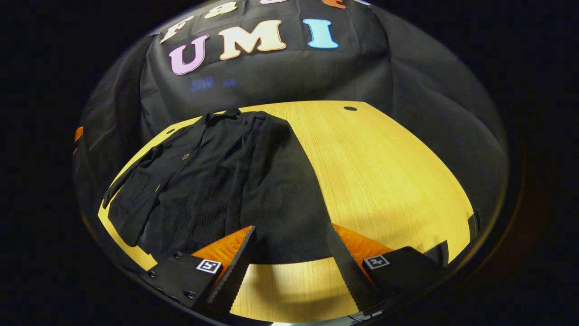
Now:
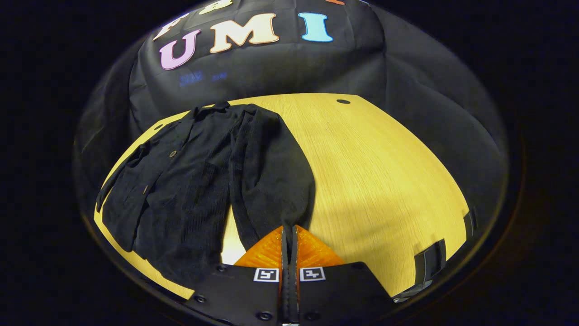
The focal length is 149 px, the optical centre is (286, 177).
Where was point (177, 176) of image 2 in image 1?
[189, 178]
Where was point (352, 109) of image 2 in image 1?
[358, 116]
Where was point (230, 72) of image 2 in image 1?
[240, 79]
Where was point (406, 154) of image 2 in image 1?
[410, 158]
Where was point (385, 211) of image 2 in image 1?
[387, 212]
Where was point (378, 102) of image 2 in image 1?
[385, 108]
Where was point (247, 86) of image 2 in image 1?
[257, 94]
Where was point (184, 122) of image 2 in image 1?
[196, 128]
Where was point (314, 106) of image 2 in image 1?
[322, 113]
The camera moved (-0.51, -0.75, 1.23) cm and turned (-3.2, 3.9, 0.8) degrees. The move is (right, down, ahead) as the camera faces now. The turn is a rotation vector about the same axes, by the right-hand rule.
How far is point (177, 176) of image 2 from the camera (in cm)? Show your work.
Match in image 1: (189, 178)
Lens distortion: too large to triangulate
Estimated depth ≈ 21.0 cm
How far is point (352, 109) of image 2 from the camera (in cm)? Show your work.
Match in image 1: (358, 116)
Lens distortion: too large to triangulate
Estimated depth ≈ 38.4 cm
